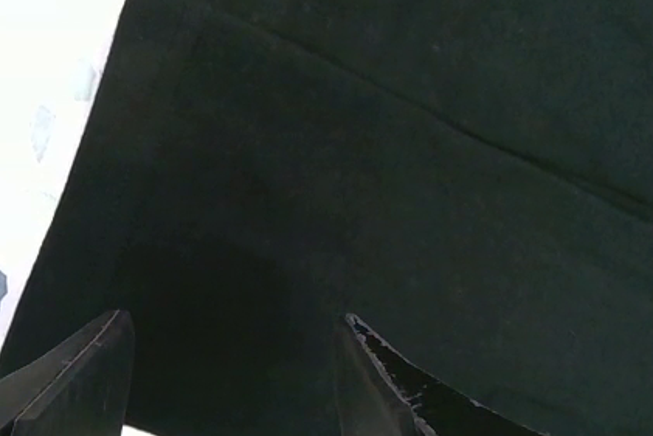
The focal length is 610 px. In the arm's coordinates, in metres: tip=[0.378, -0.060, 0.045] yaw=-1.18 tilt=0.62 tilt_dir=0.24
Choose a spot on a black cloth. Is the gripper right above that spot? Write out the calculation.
Black cloth: pixel (425, 92)
Where the gripper would land: (224, 286)
Error right in the picture ~ 0.057 m
Error up in the picture ~ 0.055 m
Picture right, in the arm's axes = (cos(yaw), sin(yaw)) = (cos(-1.18), sin(-1.18)) = (0.381, -0.925)
Picture up, in the arm's axes = (-sin(yaw), cos(yaw)) = (0.925, 0.381)
Move = error right * picture right + error up * picture up = 0.057 * (0.381, -0.925) + 0.055 * (0.925, 0.381) = (0.073, -0.032) m
New position = tip + move = (0.378, -0.060) + (0.073, -0.032) = (0.451, -0.092) m
Length of the move = sqrt(0.073**2 + (-0.032)**2) = 0.080 m
Lined up (within 0.02 m)? 0.080 >= 0.02, so no
